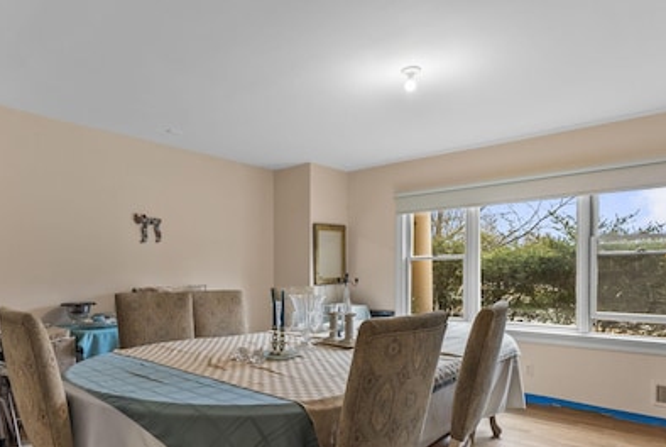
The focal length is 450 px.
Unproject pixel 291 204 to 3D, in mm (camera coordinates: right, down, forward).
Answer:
(-522, -207, 5449)

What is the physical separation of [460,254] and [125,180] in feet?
11.4

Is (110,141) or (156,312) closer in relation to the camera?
(156,312)

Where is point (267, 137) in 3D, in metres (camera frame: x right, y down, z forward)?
(-0.64, -0.78, 4.35)

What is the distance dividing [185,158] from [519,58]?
10.5 feet

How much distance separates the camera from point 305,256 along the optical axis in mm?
5208

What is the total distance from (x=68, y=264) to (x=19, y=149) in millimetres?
966

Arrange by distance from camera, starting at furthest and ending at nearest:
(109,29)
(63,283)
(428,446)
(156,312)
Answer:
(63,283) → (156,312) → (109,29) → (428,446)

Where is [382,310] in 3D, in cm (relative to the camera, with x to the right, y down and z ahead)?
(55, 103, 528)

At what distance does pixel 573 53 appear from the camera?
2.82m

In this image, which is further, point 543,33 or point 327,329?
point 327,329

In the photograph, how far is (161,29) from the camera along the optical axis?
7.86 feet

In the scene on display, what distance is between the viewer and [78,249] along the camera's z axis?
3684mm

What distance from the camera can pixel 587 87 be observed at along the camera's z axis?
3.35 metres

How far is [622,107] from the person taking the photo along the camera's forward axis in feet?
12.5

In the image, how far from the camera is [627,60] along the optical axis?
2.95 meters

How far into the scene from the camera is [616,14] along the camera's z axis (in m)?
2.43

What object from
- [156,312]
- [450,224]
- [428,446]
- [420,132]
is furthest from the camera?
[450,224]

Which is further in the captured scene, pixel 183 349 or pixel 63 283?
pixel 63 283

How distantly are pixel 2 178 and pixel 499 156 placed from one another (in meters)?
4.36

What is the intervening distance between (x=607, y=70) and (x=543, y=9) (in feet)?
3.30

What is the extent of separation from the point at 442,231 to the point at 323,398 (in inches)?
153

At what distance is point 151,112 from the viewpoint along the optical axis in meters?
3.58
